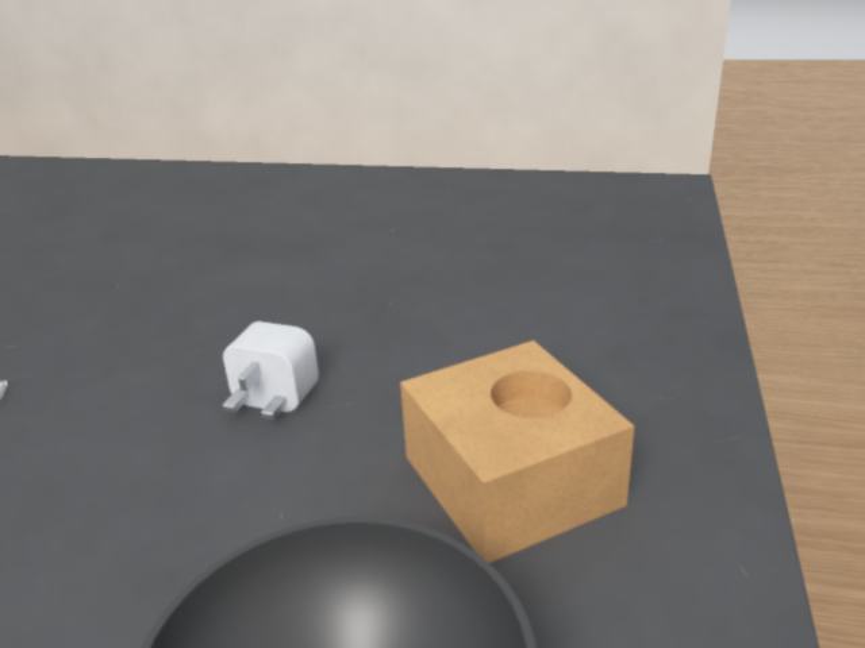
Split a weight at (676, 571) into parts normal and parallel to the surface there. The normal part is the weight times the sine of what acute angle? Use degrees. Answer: 90
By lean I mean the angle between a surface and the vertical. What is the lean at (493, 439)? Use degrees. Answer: 90
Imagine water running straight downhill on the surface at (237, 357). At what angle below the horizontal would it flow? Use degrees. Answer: 90
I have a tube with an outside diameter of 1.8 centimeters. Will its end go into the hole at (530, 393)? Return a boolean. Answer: True
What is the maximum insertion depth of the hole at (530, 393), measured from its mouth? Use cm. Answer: 1.5
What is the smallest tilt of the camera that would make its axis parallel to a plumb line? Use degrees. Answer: 59
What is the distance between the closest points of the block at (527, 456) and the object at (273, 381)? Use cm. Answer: 6.7
